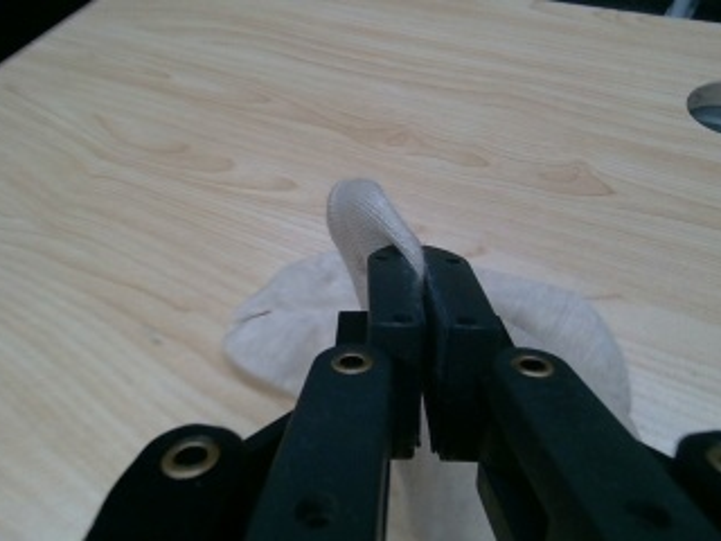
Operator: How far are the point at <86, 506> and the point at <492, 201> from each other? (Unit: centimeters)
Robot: They're about 23.4 centimeters apart.
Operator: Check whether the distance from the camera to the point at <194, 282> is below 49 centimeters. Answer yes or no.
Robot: yes
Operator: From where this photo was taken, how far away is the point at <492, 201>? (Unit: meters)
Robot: Somewhere near 0.259 meters.
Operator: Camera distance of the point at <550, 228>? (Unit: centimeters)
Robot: 24.4 centimeters, roughly.
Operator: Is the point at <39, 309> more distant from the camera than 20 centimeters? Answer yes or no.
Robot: yes
